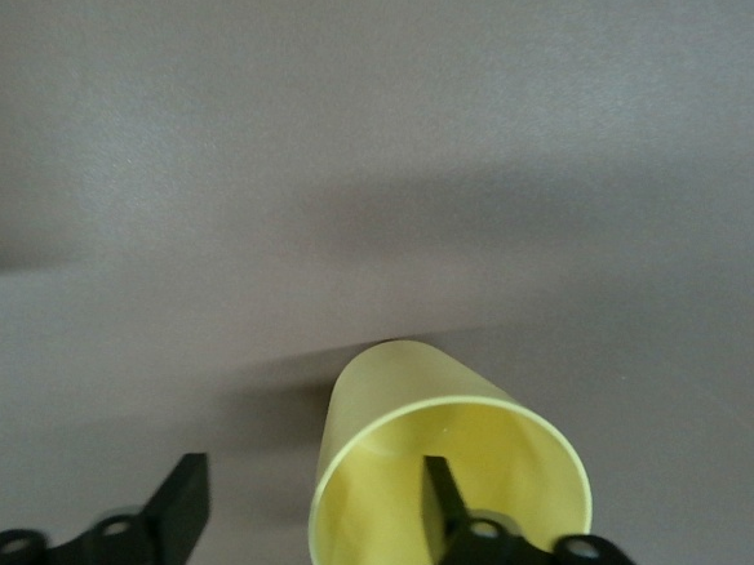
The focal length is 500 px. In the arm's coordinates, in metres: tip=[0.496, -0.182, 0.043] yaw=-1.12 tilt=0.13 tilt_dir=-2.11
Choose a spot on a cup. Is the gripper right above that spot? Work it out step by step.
Cup: at (393, 405)
Going straight down, the gripper lands at: (313, 496)
Error right in the image ≈ 0.021 m
Error up in the image ≈ 0.043 m
Image right, in the arm's axes = (cos(yaw), sin(yaw)) = (cos(-1.12), sin(-1.12)) = (0.436, -0.900)
Image up, in the arm's axes = (-sin(yaw), cos(yaw)) = (0.900, 0.436)
Move = error right × image right + error up × image up = 0.021 × (0.436, -0.900) + 0.043 × (0.900, 0.436) = (0.048, 0.000) m
New position = tip + move = (0.496, -0.182) + (0.048, 0.000) = (0.544, -0.182) m
Length of the move = √(0.048² + 0.000²) = 0.048 m
Lined up (within 0.02 m)? 0.048 ≥ 0.02, so no
